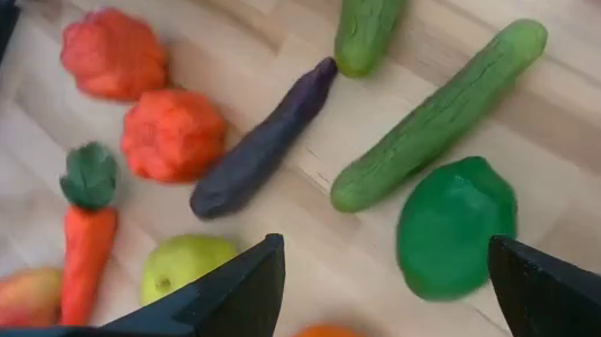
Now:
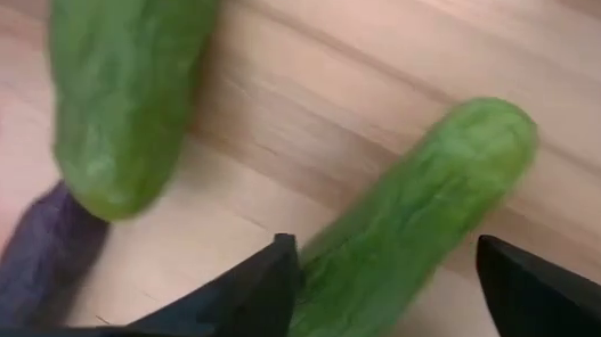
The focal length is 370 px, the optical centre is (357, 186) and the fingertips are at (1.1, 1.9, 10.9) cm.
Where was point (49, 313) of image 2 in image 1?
[290, 136]
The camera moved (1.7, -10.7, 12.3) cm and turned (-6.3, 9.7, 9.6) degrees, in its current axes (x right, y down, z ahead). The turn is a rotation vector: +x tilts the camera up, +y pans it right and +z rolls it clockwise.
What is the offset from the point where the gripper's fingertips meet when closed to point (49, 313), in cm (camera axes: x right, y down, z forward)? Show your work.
Same point in image 1: (290, 136)
Lens distortion: small
Corrected for the turn = (290, 136) rotated by (6.3, -9.7, -9.6) degrees = (209, 109)
Parallax in y = 109 - 313 = -204 px
Pixels from centre = 109 - 186 = -77 px
Depth = (focal length * move down - pixels from centre * move ahead) / parallax = (370 * (-10.7) - (-77) * 12.3) / (-204) = (-3959 - (-947.1)) / (-204) = -3011.9 / (-204) = 14.8 cm
Right of the camera ≈ -12.5 cm
Down from the camera ≈ 5.2 cm
From the fingertips = (right, down, depth) - fingertips = (-12.5, 5.2, 14.8) - (1.1, 1.9, 10.9) = (-13.6, 3.3, 3.9) cm
Between the fingers? no
